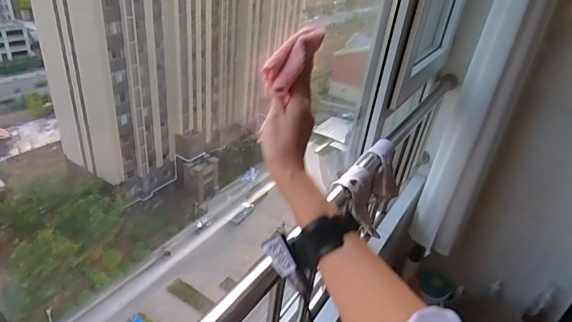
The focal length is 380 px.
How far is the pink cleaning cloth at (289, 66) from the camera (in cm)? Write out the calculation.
Edge pixels: (312, 25), (271, 97)
Physical size ~ 10.0 cm
Apparent size = sqrt((312 - 271)**2 + (97 - 25)**2) = 83 px
Distance from the camera = focal length * physical size / apparent size = 380 * 10.0 / 83 = 45.8 cm
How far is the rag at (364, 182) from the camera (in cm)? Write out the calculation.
Edge pixels: (334, 186), (385, 138)
Physical size ~ 14.4 cm
Apparent size = sqrt((385 - 334)**2 + (186 - 138)**2) = 70 px
Distance from the camera = focal length * physical size / apparent size = 380 * 14.4 / 70 = 78.2 cm
